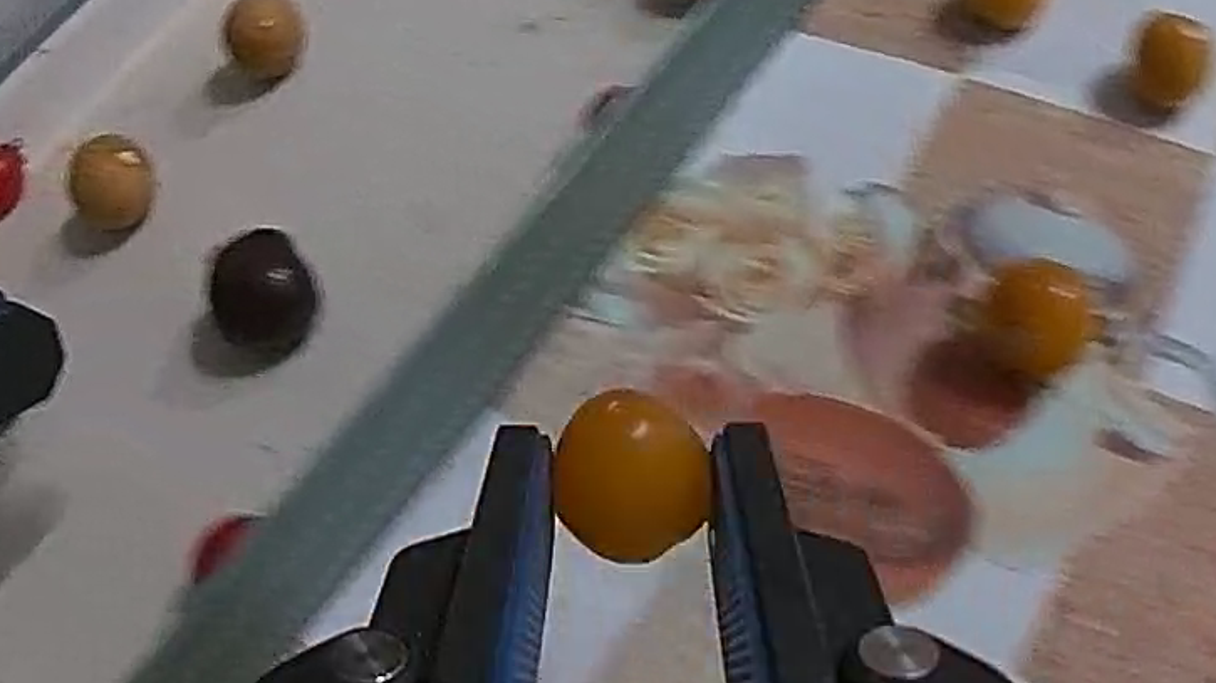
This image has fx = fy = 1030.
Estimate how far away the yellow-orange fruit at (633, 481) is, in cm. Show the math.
True size ≈ 2.1 cm
Edges: (633, 390), (633, 564)
Apparent size = 564 - 390 = 174 px
Depth = focal length × true size / apparent size = 1030 × 2.1 / 174 = 12.4 cm
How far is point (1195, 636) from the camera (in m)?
0.148
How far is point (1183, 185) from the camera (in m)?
0.204
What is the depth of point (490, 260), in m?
0.189
